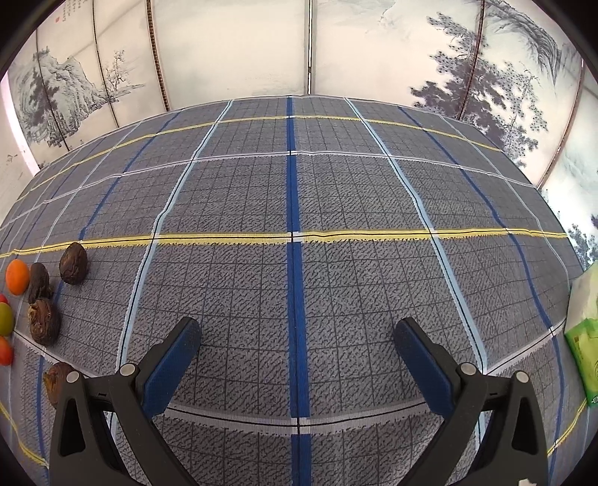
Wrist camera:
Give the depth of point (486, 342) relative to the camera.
About 99 mm.

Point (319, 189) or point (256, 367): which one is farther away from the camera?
Point (319, 189).

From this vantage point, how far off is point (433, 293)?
About 123 mm.

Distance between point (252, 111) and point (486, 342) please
About 382 mm.

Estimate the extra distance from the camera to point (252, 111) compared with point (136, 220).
About 135 mm.

